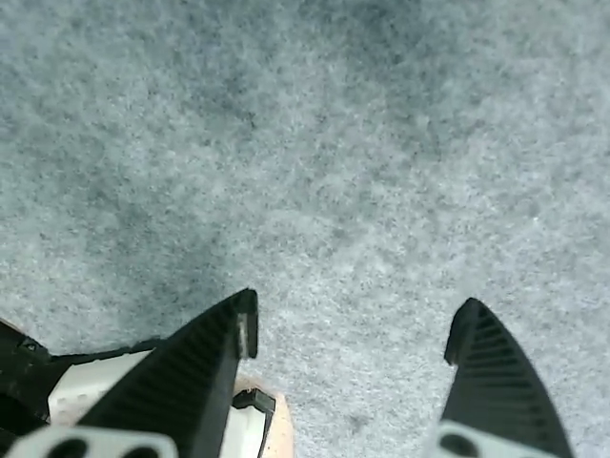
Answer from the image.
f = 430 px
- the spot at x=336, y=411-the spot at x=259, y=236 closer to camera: spot at x=259, y=236
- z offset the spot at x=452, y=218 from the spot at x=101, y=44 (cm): 2.3
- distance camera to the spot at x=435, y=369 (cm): 19.5
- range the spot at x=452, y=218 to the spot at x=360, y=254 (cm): 3.6
